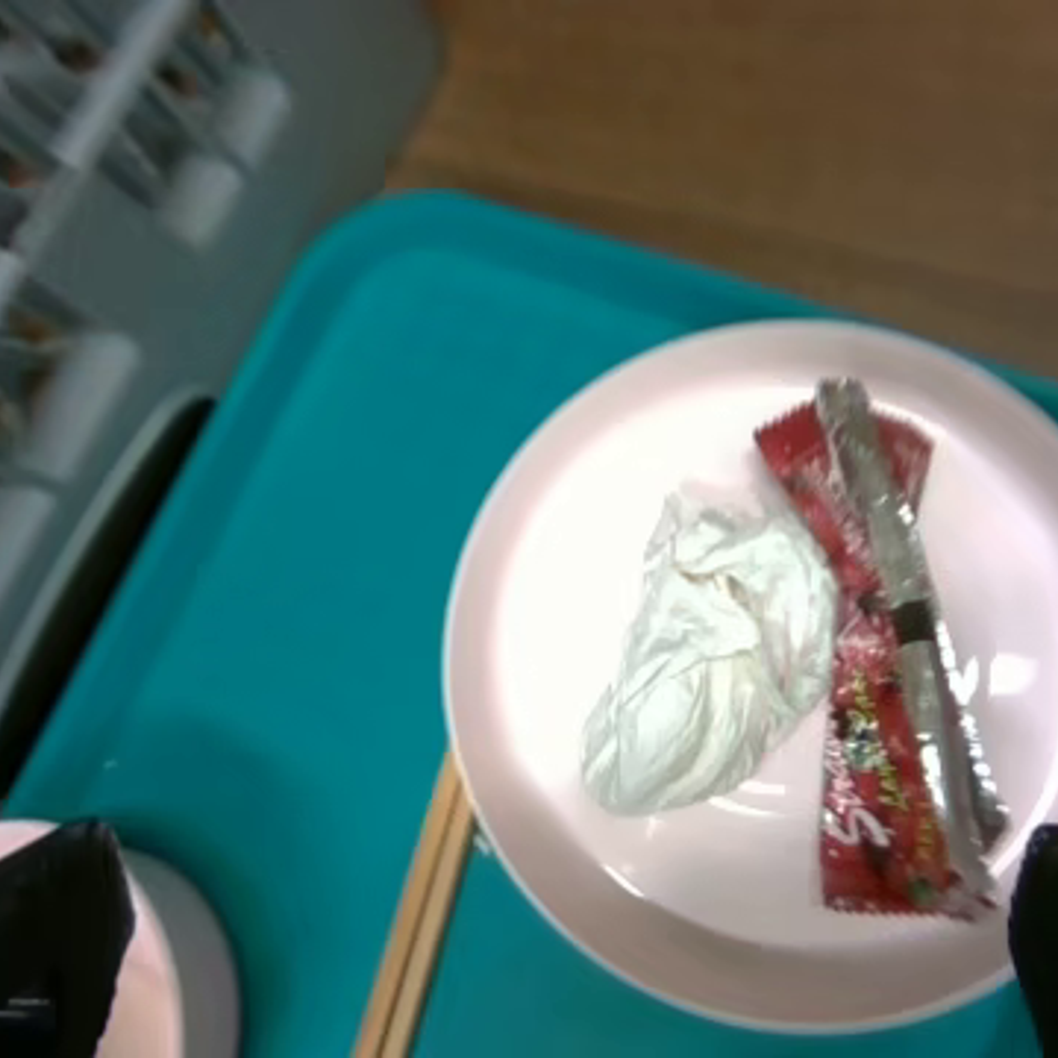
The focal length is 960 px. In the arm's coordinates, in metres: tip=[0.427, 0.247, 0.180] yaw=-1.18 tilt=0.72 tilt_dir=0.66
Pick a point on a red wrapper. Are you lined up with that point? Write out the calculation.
Red wrapper: pixel (883, 839)
Spot straight below the gripper: (714, 813)
Gap right in the image ≈ 0.044 m
Gap up in the image ≈ -0.005 m
Image right, in the arm's axes = (cos(yaw), sin(yaw)) = (cos(-1.18), sin(-1.18)) = (0.381, -0.925)
Image up, in the arm's axes = (-sin(yaw), cos(yaw)) = (0.925, 0.381)
Move = gap right × image right + gap up × image up = 0.044 × (0.381, -0.925) + (-0.005) × (0.925, 0.381) = (0.012, -0.043) m
Target = tip + move = (0.427, 0.247) + (0.012, -0.043) = (0.439, 0.204) m
Distance to move = √(0.012² + (-0.043)²) = 0.045 m
Lined up (within 0.02 m)? 0.045 ≥ 0.02, so no
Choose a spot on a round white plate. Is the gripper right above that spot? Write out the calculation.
Round white plate: pixel (680, 891)
Spot straight below the gripper: (714, 813)
Gap right in the image ≈ -0.010 m
Gap up in the image ≈ -0.021 m
Image right, in the arm's axes = (cos(yaw), sin(yaw)) = (cos(-1.18), sin(-1.18)) = (0.381, -0.925)
Image up, in the arm's axes = (-sin(yaw), cos(yaw)) = (0.925, 0.381)
Move = gap right × image right + gap up × image up = -0.010 × (0.381, -0.925) + (-0.021) × (0.925, 0.381) = (-0.023, 0.001) m
Target = tip + move = (0.427, 0.247) + (-0.023, 0.001) = (0.404, 0.248) m
Distance to move = √((-0.023)² + 0.001²) = 0.023 m
Lined up (within 0.02 m)? 0.023 ≥ 0.02, so no
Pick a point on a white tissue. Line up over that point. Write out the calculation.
White tissue: pixel (727, 665)
Spot straight below the gripper: (714, 813)
Gap right in the image ≈ 0.006 m
Gap up in the image ≈ 0.039 m
Image right, in the arm's axes = (cos(yaw), sin(yaw)) = (cos(-1.18), sin(-1.18)) = (0.381, -0.925)
Image up, in the arm's axes = (-sin(yaw), cos(yaw)) = (0.925, 0.381)
Move = gap right × image right + gap up × image up = 0.006 × (0.381, -0.925) + 0.039 × (0.925, 0.381) = (0.038, 0.009) m
Target = tip + move = (0.427, 0.247) + (0.038, 0.009) = (0.465, 0.256) m
Distance to move = √(0.038² + 0.009²) = 0.039 m
Lined up to begin with (within 0.02 m)? 0.039 ≥ 0.02, so no
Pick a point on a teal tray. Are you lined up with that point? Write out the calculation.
Teal tray: pixel (242, 736)
Spot straight below the gripper: (714, 813)
Gap right in the image ≈ -0.154 m
Gap up in the image ≈ 0.021 m
Image right, in the arm's axes = (cos(yaw), sin(yaw)) = (cos(-1.18), sin(-1.18)) = (0.381, -0.925)
Image up, in the arm's axes = (-sin(yaw), cos(yaw)) = (0.925, 0.381)
Move = gap right × image right + gap up × image up = -0.154 × (0.381, -0.925) + 0.021 × (0.925, 0.381) = (-0.039, 0.150) m
Target = tip + move = (0.427, 0.247) + (-0.039, 0.150) = (0.388, 0.397) m
Distance to move = √((-0.039)² + 0.150²) = 0.155 m
Lined up (within 0.02 m)? 0.155 ≥ 0.02, so no
